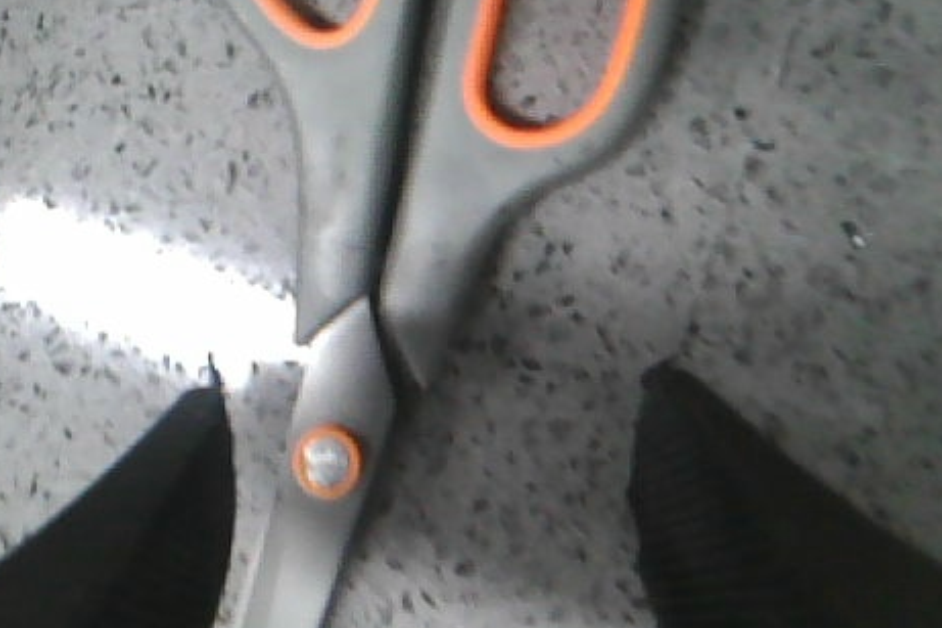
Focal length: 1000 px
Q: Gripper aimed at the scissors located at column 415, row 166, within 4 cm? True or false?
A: true
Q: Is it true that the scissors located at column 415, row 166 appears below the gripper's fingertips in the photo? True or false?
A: False.
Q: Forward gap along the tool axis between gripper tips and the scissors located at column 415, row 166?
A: It's 1.7 in.
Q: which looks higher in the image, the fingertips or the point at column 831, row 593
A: The fingertips are higher in the image.
